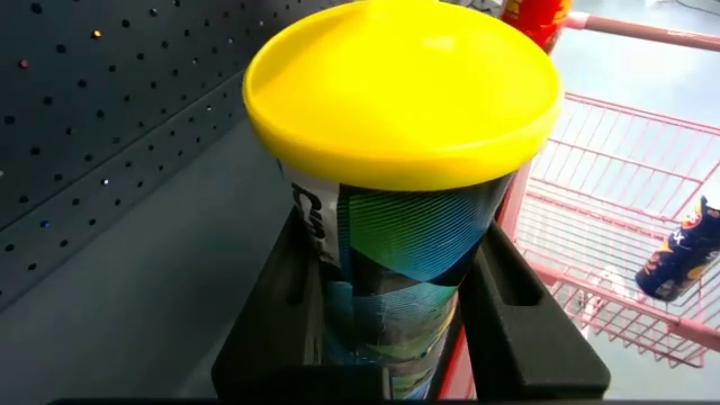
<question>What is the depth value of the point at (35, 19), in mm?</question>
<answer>225 millimetres from the camera.</answer>
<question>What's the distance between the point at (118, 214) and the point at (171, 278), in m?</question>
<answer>About 0.087 metres.</answer>
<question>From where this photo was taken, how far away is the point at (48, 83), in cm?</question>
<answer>Somewhere near 24.1 centimetres.</answer>
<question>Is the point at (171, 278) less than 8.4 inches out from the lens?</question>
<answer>No.</answer>
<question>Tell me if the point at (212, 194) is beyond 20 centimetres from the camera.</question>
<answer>Yes.</answer>
